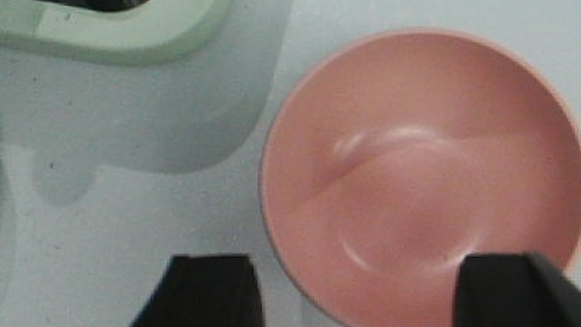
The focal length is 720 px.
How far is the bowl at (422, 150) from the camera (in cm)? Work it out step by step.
Physical size ≈ 14.3 cm
Opposite edges: (284, 267), (555, 93)
Apparent size = √((555 - 284)² + (267 - 93)²) = 322 px
Distance from the camera = focal length × physical size / apparent size = 720 × 14.3 / 322 = 32.0 cm
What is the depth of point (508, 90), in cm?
34.4
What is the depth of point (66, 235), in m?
0.351
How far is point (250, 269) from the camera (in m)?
0.107
